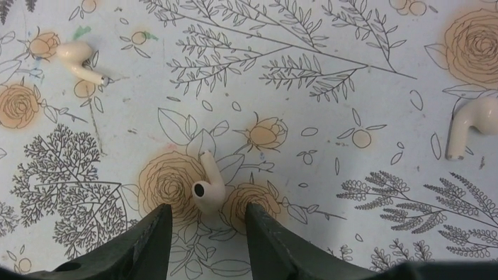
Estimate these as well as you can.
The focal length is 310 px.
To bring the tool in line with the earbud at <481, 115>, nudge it right.
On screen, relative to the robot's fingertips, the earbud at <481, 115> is higher.
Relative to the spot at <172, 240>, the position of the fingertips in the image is higher.
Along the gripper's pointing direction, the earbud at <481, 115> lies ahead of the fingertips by 2.7 cm.
